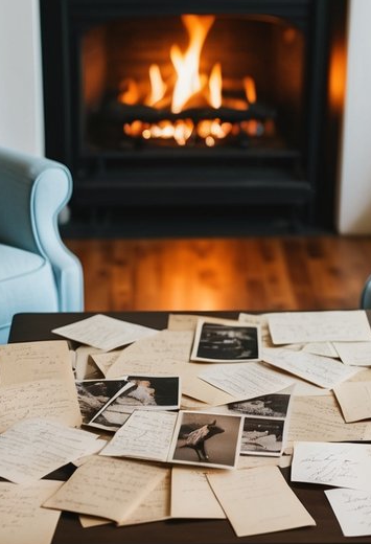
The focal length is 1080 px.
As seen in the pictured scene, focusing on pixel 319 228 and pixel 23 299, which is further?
pixel 319 228

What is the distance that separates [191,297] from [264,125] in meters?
0.85

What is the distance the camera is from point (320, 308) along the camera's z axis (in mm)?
3063

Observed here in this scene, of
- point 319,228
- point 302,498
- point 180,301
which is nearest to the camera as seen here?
point 302,498

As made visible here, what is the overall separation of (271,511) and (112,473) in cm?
24

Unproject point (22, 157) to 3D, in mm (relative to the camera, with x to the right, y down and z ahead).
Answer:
(-364, -256, 2403)

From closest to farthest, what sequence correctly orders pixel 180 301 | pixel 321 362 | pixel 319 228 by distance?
pixel 321 362, pixel 180 301, pixel 319 228

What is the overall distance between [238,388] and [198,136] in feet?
6.51

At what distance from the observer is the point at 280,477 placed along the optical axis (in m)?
1.57

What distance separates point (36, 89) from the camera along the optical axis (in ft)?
11.1

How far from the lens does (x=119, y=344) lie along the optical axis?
194 cm

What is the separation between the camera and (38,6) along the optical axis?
11.0ft

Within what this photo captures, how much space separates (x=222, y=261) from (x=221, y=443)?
1.79m

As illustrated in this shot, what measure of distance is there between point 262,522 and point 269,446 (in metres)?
0.19

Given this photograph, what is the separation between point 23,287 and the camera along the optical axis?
2.27 m

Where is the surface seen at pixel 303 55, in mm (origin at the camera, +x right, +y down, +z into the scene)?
(385, -703, 3488)

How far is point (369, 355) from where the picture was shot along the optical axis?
74.7 inches

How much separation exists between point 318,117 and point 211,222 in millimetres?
507

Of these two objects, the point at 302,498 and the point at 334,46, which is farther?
the point at 334,46

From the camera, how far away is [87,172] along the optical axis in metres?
3.60

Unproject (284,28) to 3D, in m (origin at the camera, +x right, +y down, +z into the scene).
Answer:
(0.34, -0.82, 3.61)

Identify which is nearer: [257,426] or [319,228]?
[257,426]

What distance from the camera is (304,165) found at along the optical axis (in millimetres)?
3614
